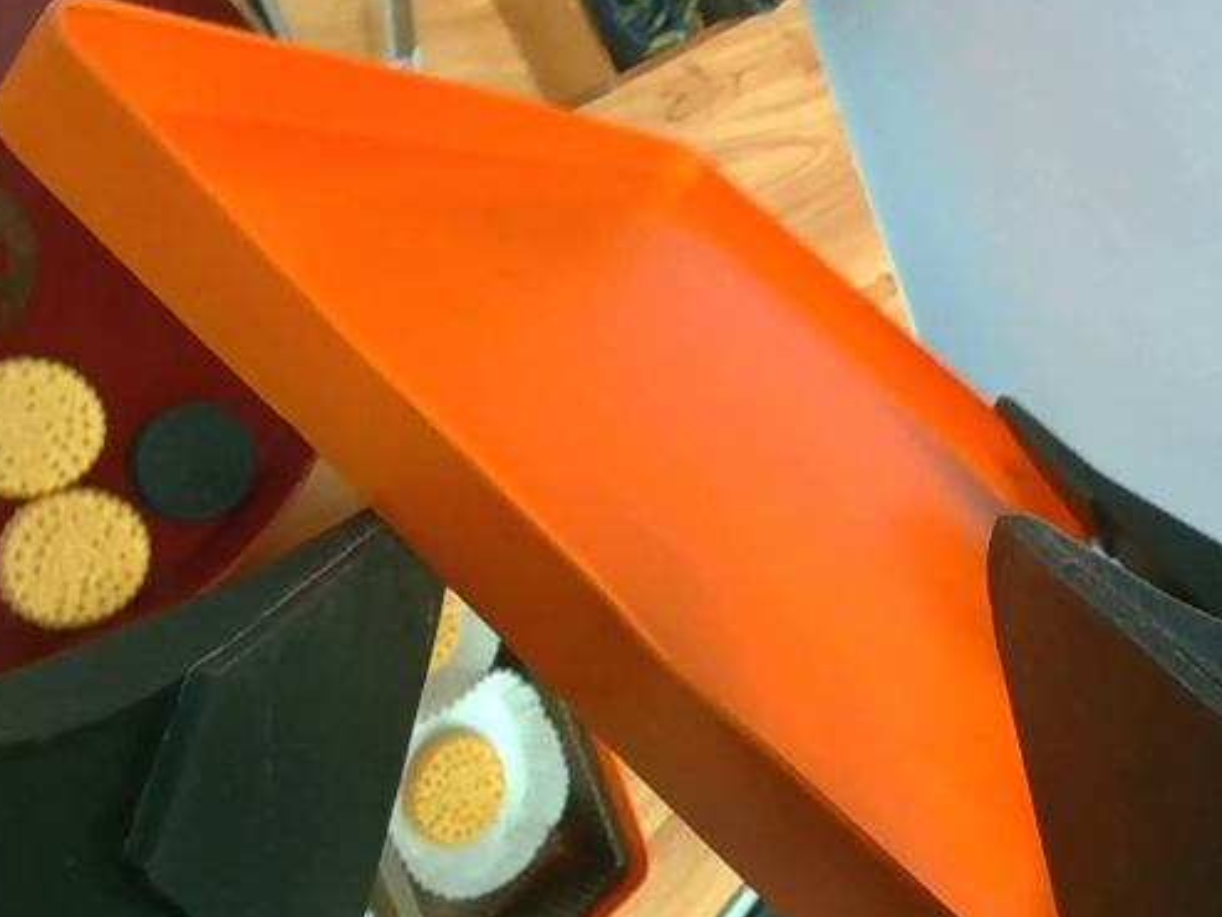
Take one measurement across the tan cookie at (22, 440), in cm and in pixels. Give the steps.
Actual size ≈ 4.8 cm
Edges: (22, 358), (22, 496)
Size in the image = 496 − 358 = 138 px
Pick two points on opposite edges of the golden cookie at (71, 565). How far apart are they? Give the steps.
Actual size ≈ 4.7 cm
Edges: (71, 491), (71, 628)
Size in the image = 628 − 491 = 137 px
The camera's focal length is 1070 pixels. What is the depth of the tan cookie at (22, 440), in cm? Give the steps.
Depth = focal length × actual size ÷ size in the image = 1070 × 4.8 ÷ 138 = 37.2 cm
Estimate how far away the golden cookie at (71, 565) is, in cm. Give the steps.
Depth = focal length × actual size ÷ size in the image = 1070 × 4.7 ÷ 137 = 36.7 cm
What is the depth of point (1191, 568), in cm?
28.5
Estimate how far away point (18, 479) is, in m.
0.36
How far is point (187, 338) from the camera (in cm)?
42.0
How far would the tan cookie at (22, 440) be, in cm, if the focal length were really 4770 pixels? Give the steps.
Depth = focal length × actual size ÷ size in the image = 4770 × 4.8 ÷ 138 = 165.9 cm
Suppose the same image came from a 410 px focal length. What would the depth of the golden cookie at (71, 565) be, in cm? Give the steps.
Depth = focal length × actual size ÷ size in the image = 410 × 4.7 ÷ 137 = 14.1 cm
